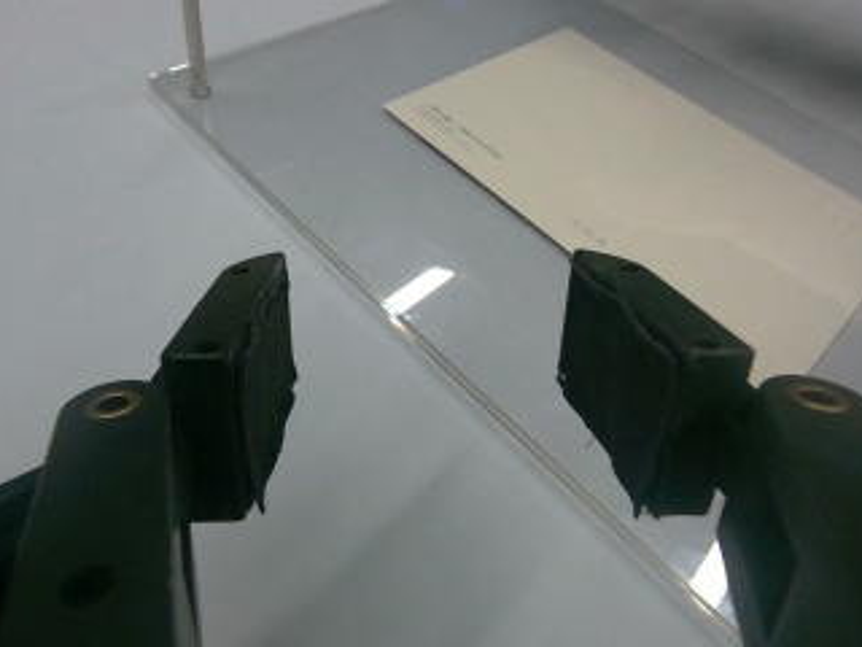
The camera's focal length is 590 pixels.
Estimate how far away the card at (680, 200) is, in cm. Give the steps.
Real size ~ 18.3 cm
Edges: (486, 63), (847, 317)
Apparent size = sqrt((847 - 486)**2 + (317 - 63)**2) = 441 px
Depth = focal length * real size / apparent size = 590 * 18.3 / 441 = 24.5 cm
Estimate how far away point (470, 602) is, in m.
0.133
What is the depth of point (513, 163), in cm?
23.4
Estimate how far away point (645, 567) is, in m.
0.143
